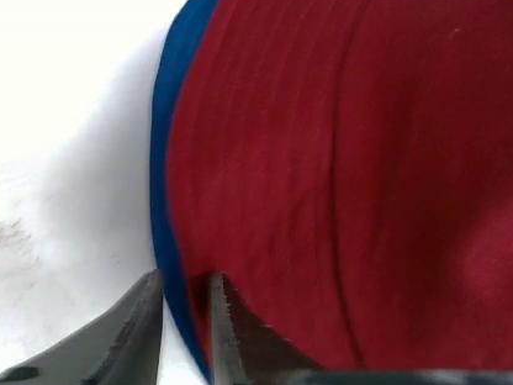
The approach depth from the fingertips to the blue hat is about 3.3 inches.
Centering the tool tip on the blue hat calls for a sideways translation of 0.1 inches to the left.
